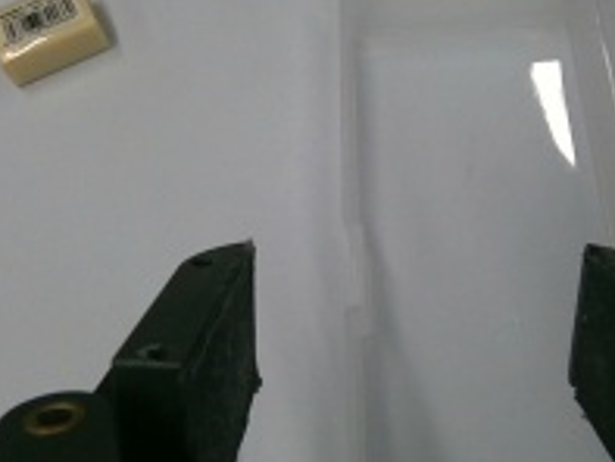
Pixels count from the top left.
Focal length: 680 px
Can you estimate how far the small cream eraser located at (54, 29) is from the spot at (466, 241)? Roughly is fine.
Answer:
14 centimeters
